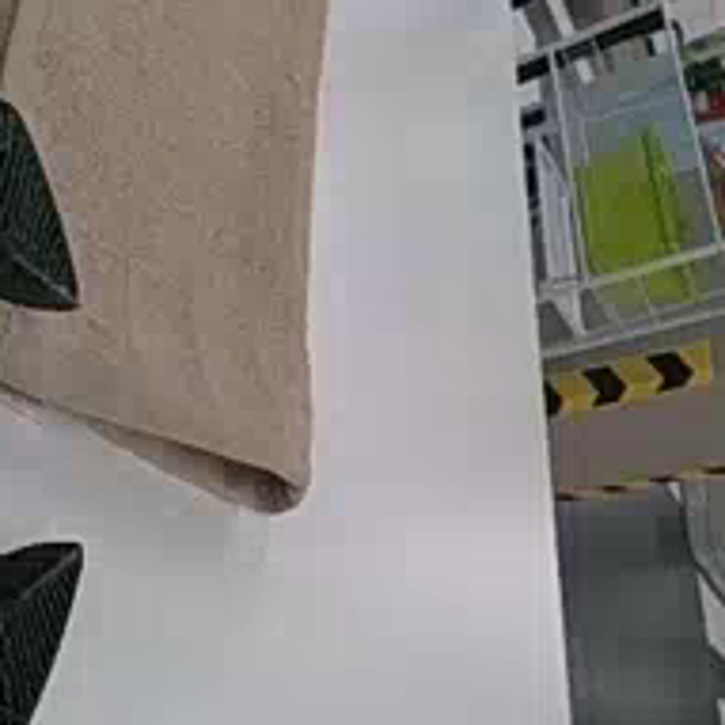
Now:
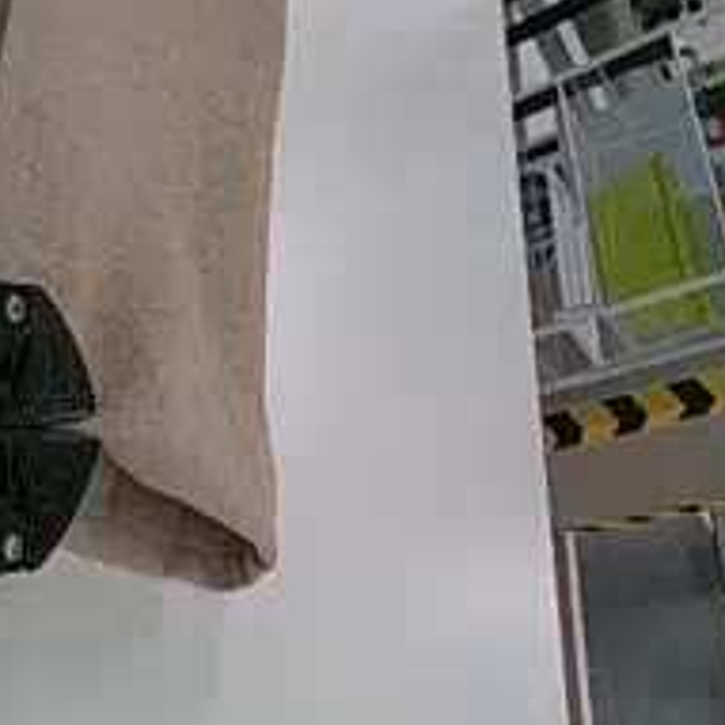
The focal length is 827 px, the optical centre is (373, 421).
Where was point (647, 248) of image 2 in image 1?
[633, 221]
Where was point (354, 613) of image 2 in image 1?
[382, 556]
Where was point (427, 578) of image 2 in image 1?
[443, 528]
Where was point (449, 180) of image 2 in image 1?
[461, 148]
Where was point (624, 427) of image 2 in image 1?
[604, 397]
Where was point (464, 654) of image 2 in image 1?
[476, 601]
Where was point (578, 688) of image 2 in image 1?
hidden
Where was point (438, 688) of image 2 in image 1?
[453, 631]
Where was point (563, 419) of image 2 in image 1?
[543, 388]
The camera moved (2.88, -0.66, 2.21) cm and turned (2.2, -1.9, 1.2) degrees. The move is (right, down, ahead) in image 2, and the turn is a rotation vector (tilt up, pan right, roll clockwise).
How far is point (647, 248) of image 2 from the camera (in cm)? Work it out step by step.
Same point in image 1: (633, 221)
Lens distortion: small
With the camera's turn undone = (633, 221) rotated by (-2.2, 1.9, -1.2) degrees = (657, 247)
Parallax in x = 657 - 647 = 10 px
Pixels from centre = 657 - 373 = 284 px
Depth = (focal length · move right - pixels from centre · move ahead) / parallax = (827 · 2.88 - 284 · 2.21) / 10 = (2381.76 - 627.64) / 10 = 1754.12 / 10 = 175.4 cm
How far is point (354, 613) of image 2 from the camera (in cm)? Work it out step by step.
Same point in image 1: (382, 556)
Lens distortion: small
With the camera's turn undone = (382, 556) rotated by (-2.2, 1.9, -1.2) degrees = (413, 588)
Parallax in x = 413 - 354 = 59 px
Pixels from centre = 413 - 373 = 40 px
Depth = (focal length · move right - pixels from centre · move ahead) / parallax = (827 · 2.88 - 40 · 2.21) / 59 = (2381.76 - 88.4) / 59 = 2293.36 / 59 = 38.9 cm
